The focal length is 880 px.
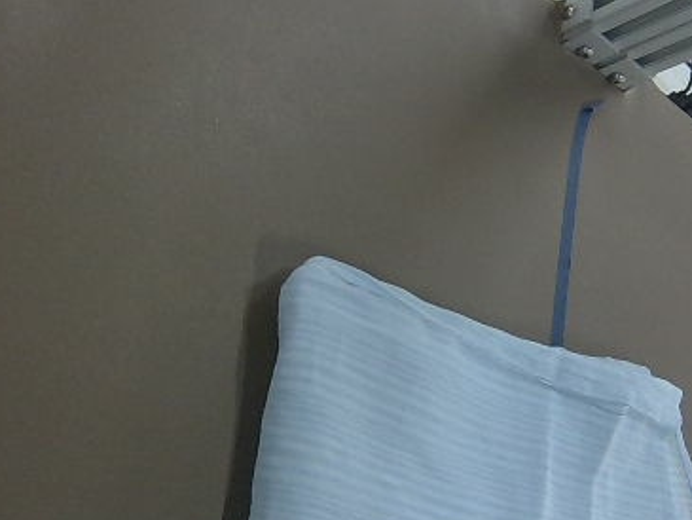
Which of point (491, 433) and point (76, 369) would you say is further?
point (491, 433)

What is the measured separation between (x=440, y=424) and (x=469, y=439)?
0.019 metres

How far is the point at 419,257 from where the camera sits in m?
0.430

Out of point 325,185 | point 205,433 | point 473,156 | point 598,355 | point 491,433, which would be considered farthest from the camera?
point 598,355

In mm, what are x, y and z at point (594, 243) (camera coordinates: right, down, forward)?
(144, -9, 520)

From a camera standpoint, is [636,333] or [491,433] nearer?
[491,433]

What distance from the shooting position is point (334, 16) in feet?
1.389

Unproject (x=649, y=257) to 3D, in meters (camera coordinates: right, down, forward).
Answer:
(0.188, -0.002, 0.555)

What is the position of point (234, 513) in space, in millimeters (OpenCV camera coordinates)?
(-43, 97, 337)

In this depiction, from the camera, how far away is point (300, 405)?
0.362 m

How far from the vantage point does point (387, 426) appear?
39.3 cm

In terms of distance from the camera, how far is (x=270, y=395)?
0.352m

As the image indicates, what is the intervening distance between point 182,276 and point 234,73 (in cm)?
9.5

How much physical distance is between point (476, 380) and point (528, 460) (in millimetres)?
51

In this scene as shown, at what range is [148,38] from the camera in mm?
355

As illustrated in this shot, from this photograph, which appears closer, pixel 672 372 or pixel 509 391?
pixel 509 391

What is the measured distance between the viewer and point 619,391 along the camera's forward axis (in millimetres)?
502

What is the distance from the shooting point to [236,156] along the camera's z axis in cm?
37.1

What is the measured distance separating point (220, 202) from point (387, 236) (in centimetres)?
9.2

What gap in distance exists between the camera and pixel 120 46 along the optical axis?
1.133 feet

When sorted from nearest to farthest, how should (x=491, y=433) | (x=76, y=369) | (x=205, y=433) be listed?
(x=76, y=369) < (x=205, y=433) < (x=491, y=433)

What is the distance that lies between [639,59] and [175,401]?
0.363m

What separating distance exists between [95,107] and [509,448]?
0.835 ft
